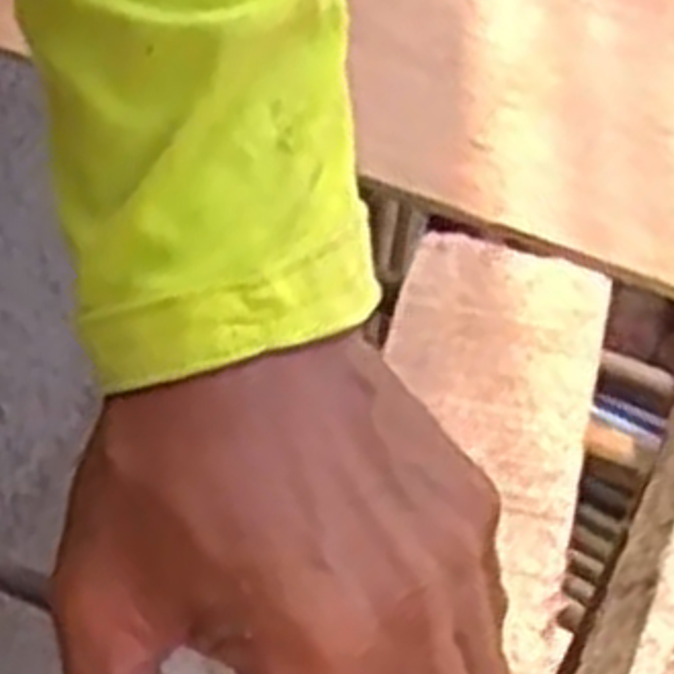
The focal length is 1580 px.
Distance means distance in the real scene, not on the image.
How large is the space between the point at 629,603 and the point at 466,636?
16.5 cm

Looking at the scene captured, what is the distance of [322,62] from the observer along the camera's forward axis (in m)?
0.366

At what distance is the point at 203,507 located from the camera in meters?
0.328

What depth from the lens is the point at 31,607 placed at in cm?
201.0

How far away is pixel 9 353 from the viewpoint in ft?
7.072

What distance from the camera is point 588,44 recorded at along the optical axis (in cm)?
66.8

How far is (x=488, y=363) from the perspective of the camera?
0.512 metres

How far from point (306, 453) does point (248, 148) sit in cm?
6.9

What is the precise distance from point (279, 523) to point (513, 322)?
0.208m

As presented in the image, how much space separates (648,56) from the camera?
66.3cm

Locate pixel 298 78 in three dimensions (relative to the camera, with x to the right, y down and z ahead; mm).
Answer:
(-9, -58, 359)

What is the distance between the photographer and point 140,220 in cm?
34.4

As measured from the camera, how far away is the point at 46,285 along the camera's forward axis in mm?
2254

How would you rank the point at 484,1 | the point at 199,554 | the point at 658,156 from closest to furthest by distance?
the point at 199,554 → the point at 658,156 → the point at 484,1

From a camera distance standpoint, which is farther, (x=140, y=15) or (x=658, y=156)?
(x=658, y=156)

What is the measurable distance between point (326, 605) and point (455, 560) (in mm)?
39

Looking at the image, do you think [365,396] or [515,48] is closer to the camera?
[365,396]

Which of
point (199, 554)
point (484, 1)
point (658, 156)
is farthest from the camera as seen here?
point (484, 1)

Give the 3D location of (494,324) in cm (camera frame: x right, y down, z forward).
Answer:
(5.1, -0.4, 51.9)

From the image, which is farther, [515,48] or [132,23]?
[515,48]

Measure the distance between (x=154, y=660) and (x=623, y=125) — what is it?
0.348 m

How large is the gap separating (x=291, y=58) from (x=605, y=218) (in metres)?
0.256

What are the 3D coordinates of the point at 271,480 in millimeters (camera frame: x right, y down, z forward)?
(-14, 30, 330)
